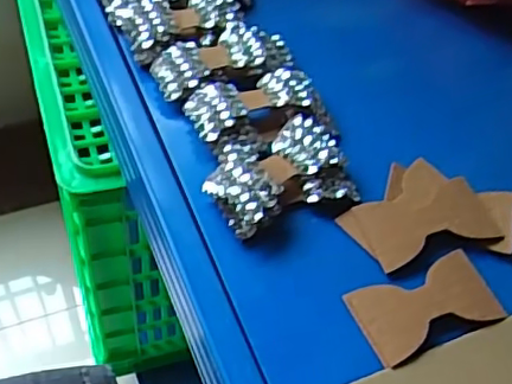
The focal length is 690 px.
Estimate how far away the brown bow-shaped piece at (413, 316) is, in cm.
39.4
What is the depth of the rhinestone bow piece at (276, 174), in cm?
42.9
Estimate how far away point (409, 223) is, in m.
0.422
